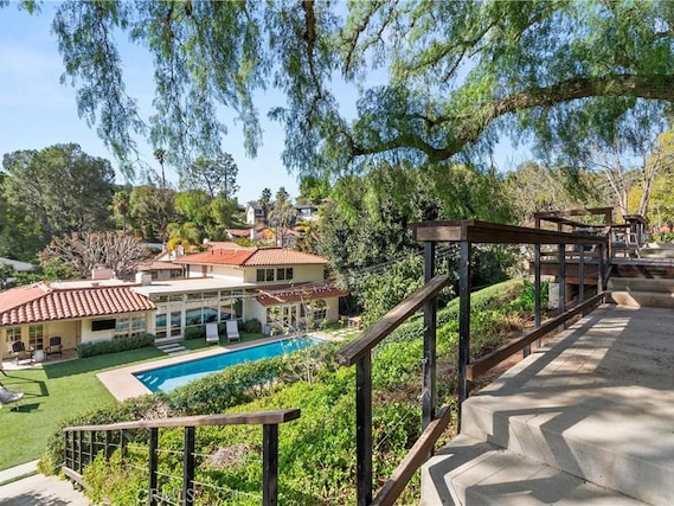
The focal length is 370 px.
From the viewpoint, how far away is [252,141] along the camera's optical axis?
4.07 meters

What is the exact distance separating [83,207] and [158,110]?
34325 mm

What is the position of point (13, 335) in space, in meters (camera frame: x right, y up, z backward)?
(-11.02, -2.83, -12.58)

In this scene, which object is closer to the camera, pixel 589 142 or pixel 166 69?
pixel 166 69

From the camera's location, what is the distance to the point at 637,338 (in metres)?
3.27

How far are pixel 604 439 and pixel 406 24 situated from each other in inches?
226

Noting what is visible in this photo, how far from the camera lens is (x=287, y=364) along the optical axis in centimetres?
881

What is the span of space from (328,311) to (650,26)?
54.3 feet

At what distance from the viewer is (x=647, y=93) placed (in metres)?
3.56

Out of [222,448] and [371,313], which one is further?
[371,313]

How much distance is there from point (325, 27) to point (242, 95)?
175 cm

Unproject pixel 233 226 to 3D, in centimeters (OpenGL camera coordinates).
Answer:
(-1165, 295, -4166)

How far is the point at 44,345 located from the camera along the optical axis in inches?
503

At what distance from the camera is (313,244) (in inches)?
915

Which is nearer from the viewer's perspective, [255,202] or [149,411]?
[149,411]

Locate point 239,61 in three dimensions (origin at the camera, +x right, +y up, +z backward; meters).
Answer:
(-0.98, 1.94, -3.73)

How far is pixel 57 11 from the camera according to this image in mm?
2885

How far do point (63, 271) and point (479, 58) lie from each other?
964 inches

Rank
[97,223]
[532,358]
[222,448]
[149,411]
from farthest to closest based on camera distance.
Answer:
[97,223] → [149,411] → [222,448] → [532,358]

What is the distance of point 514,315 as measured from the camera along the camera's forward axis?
6.16 meters

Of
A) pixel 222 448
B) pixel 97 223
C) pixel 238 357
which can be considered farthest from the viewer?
pixel 97 223

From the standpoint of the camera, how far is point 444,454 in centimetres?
182

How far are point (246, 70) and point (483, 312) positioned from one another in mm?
5882
